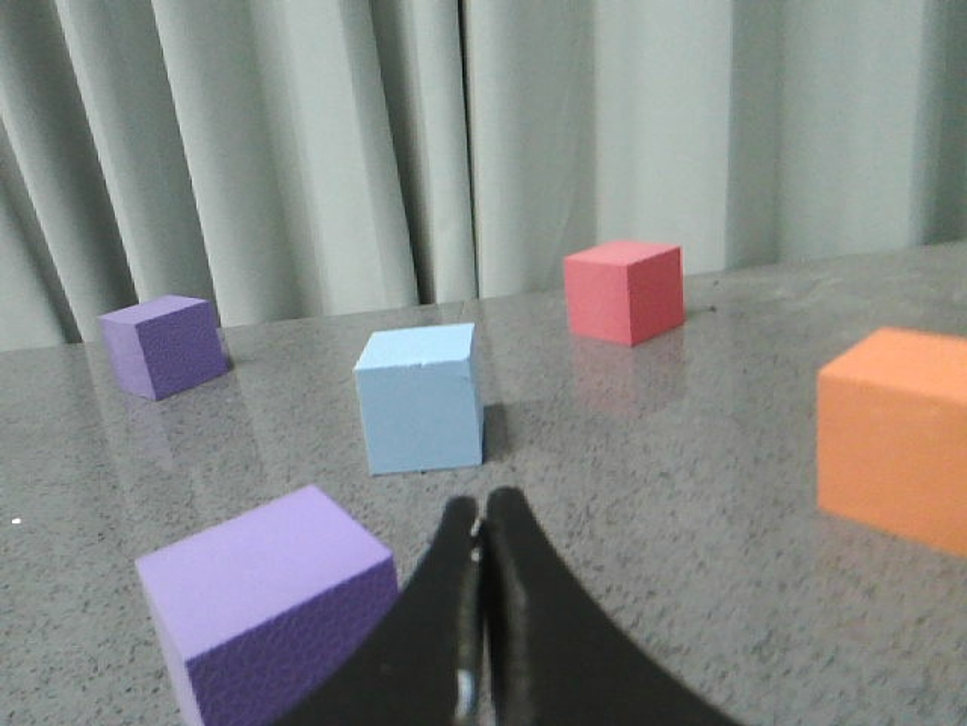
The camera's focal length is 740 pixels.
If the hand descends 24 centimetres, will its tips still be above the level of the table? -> no
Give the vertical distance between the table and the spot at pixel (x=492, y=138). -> 14.4 centimetres
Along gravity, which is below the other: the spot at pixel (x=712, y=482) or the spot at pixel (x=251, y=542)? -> the spot at pixel (x=712, y=482)
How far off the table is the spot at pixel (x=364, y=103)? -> 18.6 centimetres
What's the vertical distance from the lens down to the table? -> 18.5 centimetres
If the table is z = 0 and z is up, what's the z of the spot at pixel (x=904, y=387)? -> 6.3 centimetres
